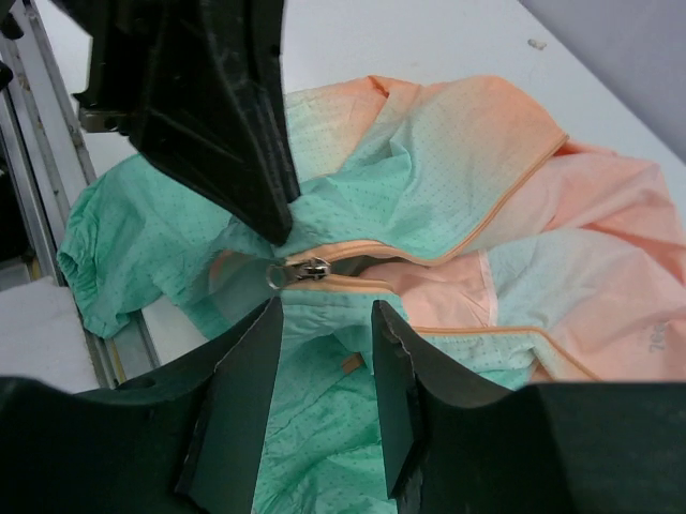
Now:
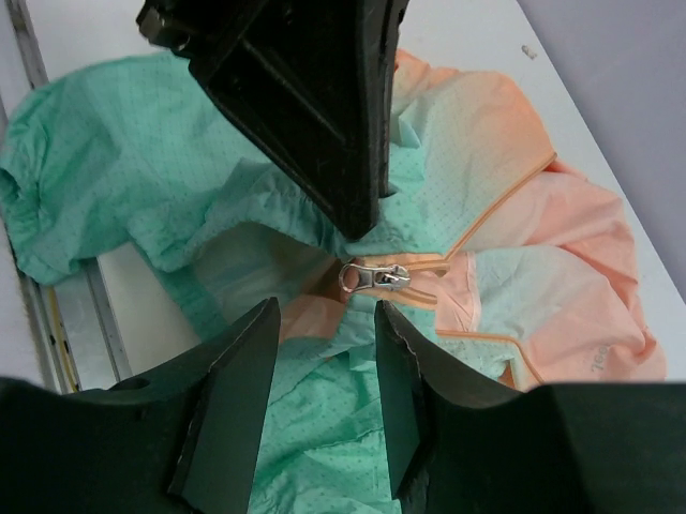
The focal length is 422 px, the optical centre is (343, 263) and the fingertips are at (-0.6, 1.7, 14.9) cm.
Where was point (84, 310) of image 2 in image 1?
[137, 355]
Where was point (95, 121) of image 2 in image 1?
[126, 202]
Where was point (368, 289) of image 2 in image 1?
[294, 283]
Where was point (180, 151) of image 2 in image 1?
[201, 212]
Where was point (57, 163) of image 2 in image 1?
[105, 240]
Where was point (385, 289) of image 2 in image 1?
[311, 281]
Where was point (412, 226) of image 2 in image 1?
[324, 220]
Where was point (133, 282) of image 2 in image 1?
[170, 323]
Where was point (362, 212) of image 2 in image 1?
[274, 218]
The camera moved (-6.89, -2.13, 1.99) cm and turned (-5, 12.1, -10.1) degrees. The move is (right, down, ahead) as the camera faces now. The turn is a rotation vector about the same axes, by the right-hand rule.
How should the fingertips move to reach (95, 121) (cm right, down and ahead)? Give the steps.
Match in image 1: (126, 202)
Lens distortion: small
With the camera's turn undone = (126, 202) rotated by (5, -12.1, 10.1) degrees = (12, 99)
Disparity in x = 12 - 95 = -83 px
Pixels from centre = 12 - 343 = -331 px
Depth = (focal length * move right - pixels from centre * move ahead) / disparity = (422 * (-6.89) - (-331) * 1.99) / (-83) = (-2907.58 - (-658.69)) / (-83) = -2248.89 / (-83) = 27.1 cm
Right of the camera ≈ -16.1 cm
Down from the camera ≈ -9.3 cm
From the fingertips = (right, down, depth) - fingertips = (-16.1, -9.3, 27.1) - (-0.6, 1.7, 14.9) = (-15.5, -11.0, 12.2) cm
If I closed now, would that point be between the fingertips? no
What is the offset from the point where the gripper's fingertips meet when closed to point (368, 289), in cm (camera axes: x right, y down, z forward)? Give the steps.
Match in image 1: (294, 283)
Lens distortion: small
With the camera's turn undone = (294, 283) rotated by (5, -12.1, 10.1) degrees = (201, 229)
Disparity in x = 201 - 368 = -167 px
Pixels from centre = 201 - 343 = -142 px
Depth = (focal length * move right - pixels from centre * move ahead) / disparity = (422 * (-6.89) - (-142) * 1.99) / (-167) = (-2907.58 - (-282.58)) / (-167) = -2625 / (-167) = 15.7 cm
Right of the camera = (x - centre x) * depth / focal length = (368 - 343) * 15.7 / 422 = 0.9 cm
Down from the camera = (y - centre y) * depth / focal length = (289 - 263) * 15.7 / 422 = 1.0 cm
From the fingertips = (right, down, depth) - fingertips = (0.9, 1.0, 15.7) - (-0.6, 1.7, 14.9) = (1.5, -0.7, 0.8) cm
If I closed now, would that point be between the fingertips? maybe
